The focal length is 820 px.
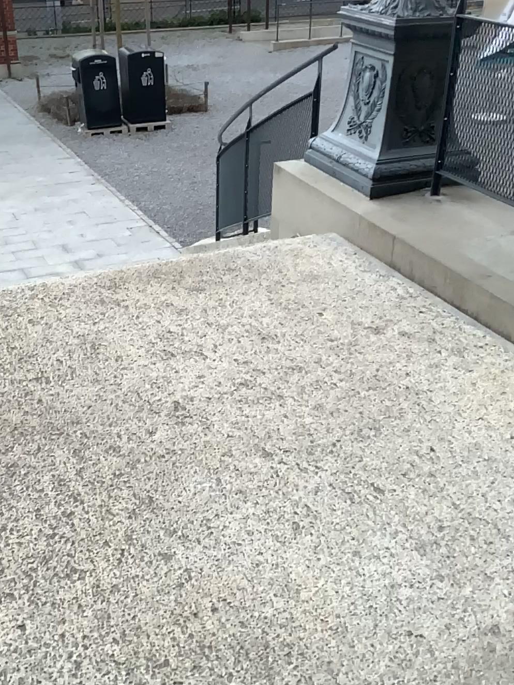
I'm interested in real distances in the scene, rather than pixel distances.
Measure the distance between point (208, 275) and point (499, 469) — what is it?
1597 mm

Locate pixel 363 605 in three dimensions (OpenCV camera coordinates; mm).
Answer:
(240, 593, 1864)

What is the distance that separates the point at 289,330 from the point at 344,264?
2.21 feet

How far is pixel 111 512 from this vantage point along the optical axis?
2.13 m

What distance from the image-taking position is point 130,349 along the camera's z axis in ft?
9.58

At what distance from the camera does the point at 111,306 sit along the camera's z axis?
3.22 meters

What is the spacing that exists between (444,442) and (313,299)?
1041 millimetres

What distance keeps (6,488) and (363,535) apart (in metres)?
0.96

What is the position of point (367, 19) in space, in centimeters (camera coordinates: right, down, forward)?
(51, -150, 383)

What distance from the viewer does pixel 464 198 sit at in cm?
388

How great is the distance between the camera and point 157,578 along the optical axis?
75.8 inches

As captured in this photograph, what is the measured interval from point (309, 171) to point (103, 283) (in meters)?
1.36

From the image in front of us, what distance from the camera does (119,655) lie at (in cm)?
172

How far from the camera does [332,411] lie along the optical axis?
8.48ft

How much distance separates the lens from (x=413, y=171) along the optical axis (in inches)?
157

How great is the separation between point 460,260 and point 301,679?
200 cm

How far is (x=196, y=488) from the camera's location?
2.23 m

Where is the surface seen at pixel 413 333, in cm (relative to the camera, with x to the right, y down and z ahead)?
(58, -3, 305)
